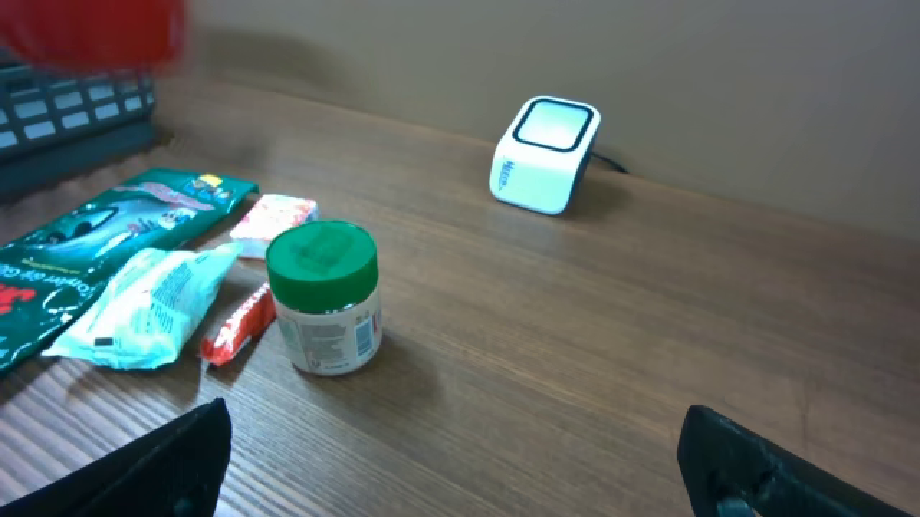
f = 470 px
In the pointing direction, the distance still to close between the jaws and the mint wrapper at x=161, y=208 is 0.333 m.
The green cap at x=321, y=256 lies roughly 0.199 m from the fingertips.
Relative to my fingers, the mint wrapper at x=161, y=208 is on my left.
